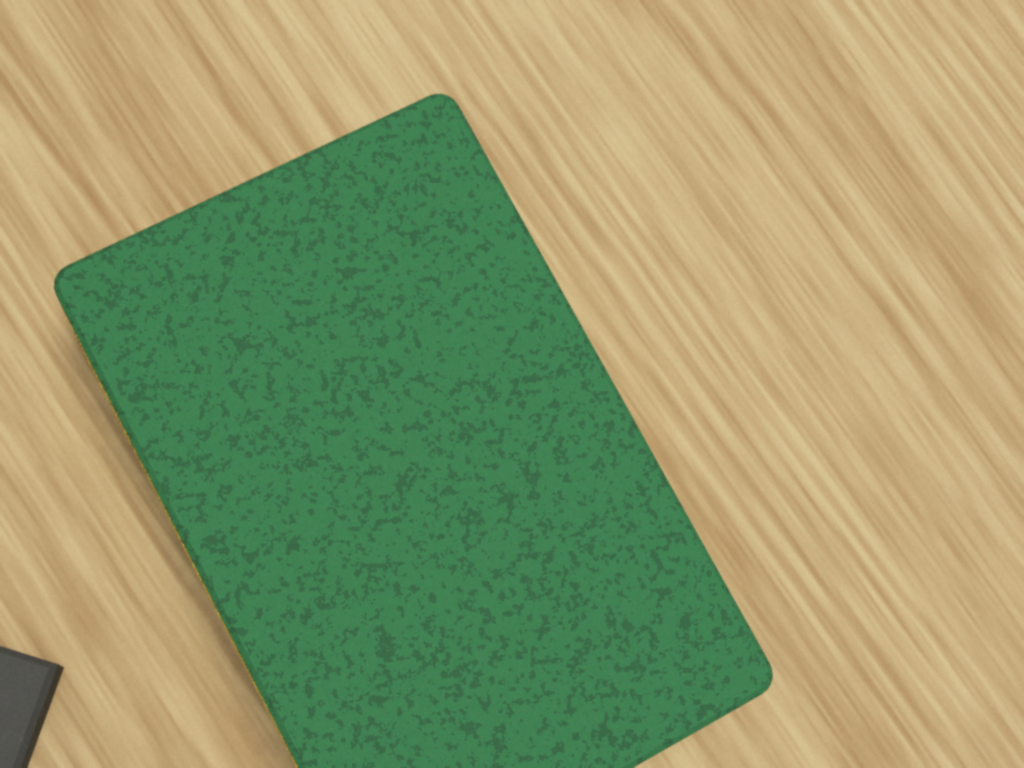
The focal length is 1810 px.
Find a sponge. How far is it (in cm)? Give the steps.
Pixel: (409, 467)
Edge pixels: (206, 590), (612, 381)
Span in pixels = √((612 − 206)² + (590 − 381)²) = 457 px
Physical span ≈ 7.4 cm
Distance from the camera = focal length × physical span / span in pixels = 1810 × 7.4 / 457 = 29.3 cm
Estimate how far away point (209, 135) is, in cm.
34.4
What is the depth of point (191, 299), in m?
0.295
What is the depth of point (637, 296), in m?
0.347
